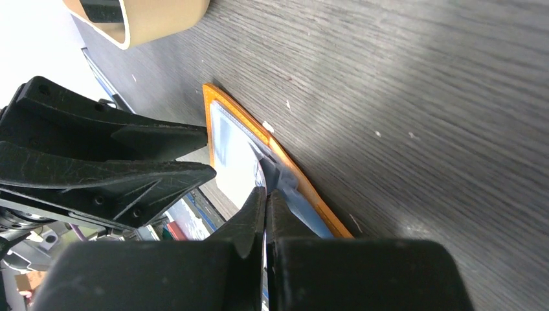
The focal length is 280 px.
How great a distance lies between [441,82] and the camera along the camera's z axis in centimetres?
6.9

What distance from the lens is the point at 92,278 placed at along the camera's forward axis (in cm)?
3.1

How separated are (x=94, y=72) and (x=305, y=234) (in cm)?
77.2

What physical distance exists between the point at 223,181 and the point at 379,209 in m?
0.148

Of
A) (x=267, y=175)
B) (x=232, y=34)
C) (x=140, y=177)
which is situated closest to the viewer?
(x=232, y=34)

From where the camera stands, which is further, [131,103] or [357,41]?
[131,103]

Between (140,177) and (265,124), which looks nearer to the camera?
(265,124)

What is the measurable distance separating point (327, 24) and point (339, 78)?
1.7cm

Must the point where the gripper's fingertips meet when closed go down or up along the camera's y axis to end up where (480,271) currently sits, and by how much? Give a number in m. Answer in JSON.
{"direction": "down", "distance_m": 0.017}

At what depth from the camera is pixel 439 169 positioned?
0.081m

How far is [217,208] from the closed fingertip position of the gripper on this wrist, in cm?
19.8

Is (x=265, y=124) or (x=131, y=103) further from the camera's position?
(x=131, y=103)

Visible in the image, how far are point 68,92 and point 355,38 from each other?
193 millimetres

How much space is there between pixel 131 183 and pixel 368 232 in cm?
14.9

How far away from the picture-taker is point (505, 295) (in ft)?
0.274

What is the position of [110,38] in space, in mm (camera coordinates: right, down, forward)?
(-79, -60, 137)

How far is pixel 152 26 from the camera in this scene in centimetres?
11.3

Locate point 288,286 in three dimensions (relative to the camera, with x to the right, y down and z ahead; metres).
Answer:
(0.002, 0.014, 0.031)

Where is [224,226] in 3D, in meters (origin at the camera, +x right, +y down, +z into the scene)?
(-0.015, 0.022, 0.091)

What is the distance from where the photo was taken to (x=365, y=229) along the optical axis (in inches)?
4.84

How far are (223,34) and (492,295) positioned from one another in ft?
0.490

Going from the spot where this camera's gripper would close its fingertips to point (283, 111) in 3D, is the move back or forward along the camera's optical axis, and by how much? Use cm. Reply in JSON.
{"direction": "back", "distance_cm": 2.0}

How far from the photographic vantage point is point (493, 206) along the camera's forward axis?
7.3cm

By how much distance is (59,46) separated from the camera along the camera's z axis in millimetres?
607

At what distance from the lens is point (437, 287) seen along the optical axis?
1.20 inches

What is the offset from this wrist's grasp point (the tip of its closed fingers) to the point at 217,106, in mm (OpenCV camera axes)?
(-30, -50, 24)

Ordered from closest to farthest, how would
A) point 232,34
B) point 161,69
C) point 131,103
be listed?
point 232,34 → point 161,69 → point 131,103
